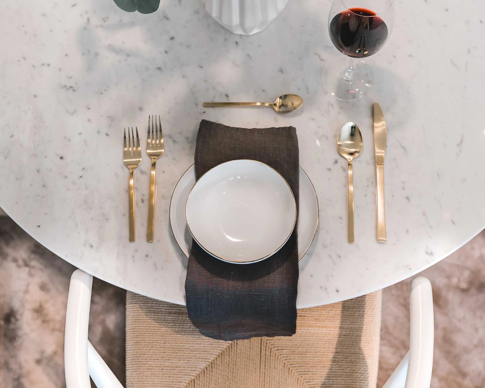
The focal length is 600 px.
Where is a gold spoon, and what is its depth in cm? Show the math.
Location: (349, 153)
Edge pixels: (349, 121), (351, 243)
Span in pixels = √((351 − 349)² + (243 − 121)²) = 122 px
Real span ≈ 21.8 cm
Depth = focal length × real span / span in pixels = 600 × 21.8 / 122 = 107.2 cm
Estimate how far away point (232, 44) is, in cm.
115.3
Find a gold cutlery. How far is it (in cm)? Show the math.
Location: (379, 168)
Edge pixels: (376, 102), (382, 242)
Span in pixels = √((382 − 376)² + (242 − 102)²) = 140 px
Real span ≈ 24.7 cm
Depth = focal length × real span / span in pixels = 600 × 24.7 / 140 = 105.9 cm
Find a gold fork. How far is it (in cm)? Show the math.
Location: (154, 156)
Edge pixels: (149, 241), (155, 117)
Span in pixels = √((155 − 149)² + (241 − 117)²) = 124 px
Real span ≈ 22.3 cm
Depth = focal length × real span / span in pixels = 600 × 22.3 / 124 = 107.9 cm
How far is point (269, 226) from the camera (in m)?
1.00
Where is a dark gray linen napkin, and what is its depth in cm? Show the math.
Location: (255, 282)
Edge pixels: (241, 339), (249, 129)
Span in pixels = √((249 − 241)² + (339 − 129)²) = 210 px
Real span ≈ 34.6 cm
Depth = focal length × real span / span in pixels = 600 × 34.6 / 210 = 98.9 cm
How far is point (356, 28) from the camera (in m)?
1.00
